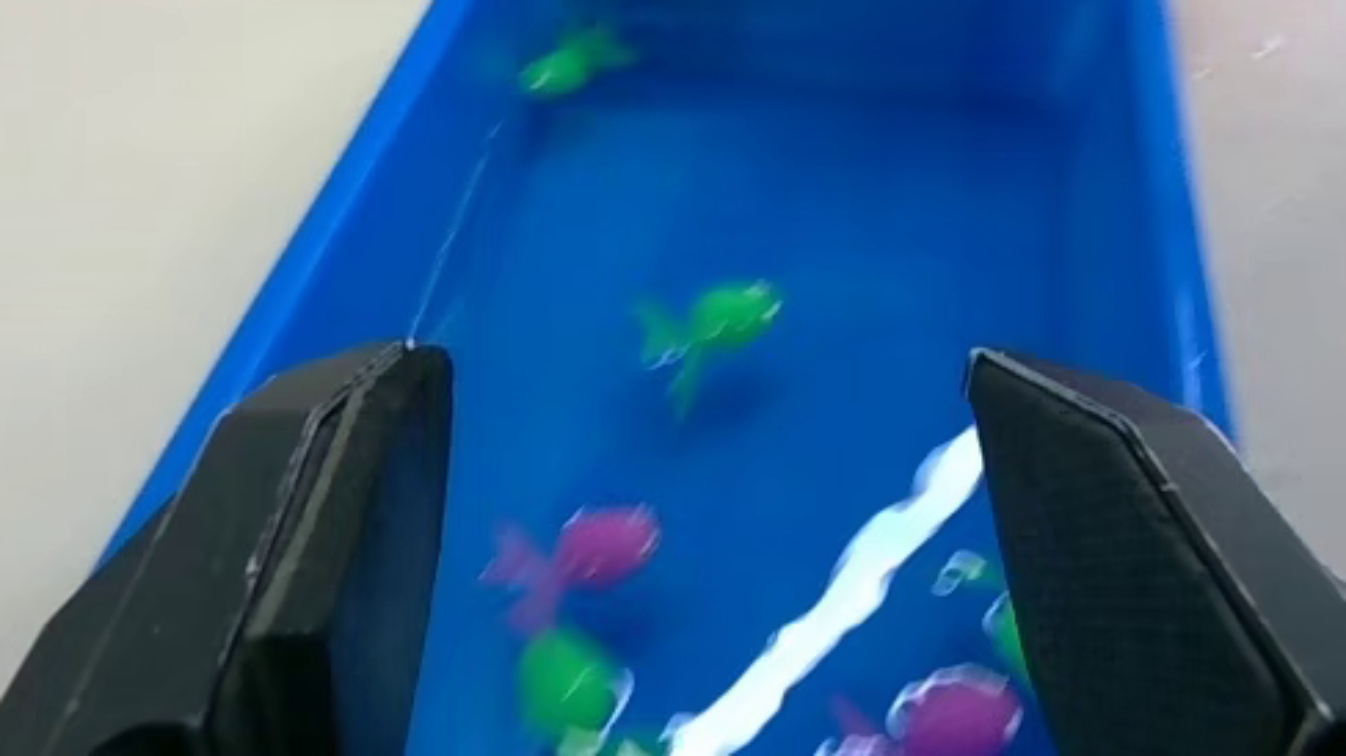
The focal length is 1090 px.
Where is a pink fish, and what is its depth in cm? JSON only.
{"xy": [608, 542], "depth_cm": 24.0}
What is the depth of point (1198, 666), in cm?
6.2
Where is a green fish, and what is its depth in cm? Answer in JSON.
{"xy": [588, 51], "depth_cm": 35.5}
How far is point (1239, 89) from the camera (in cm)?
37.8
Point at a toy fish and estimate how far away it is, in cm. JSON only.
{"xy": [950, 721], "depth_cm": 20.6}
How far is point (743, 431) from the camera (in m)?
0.267
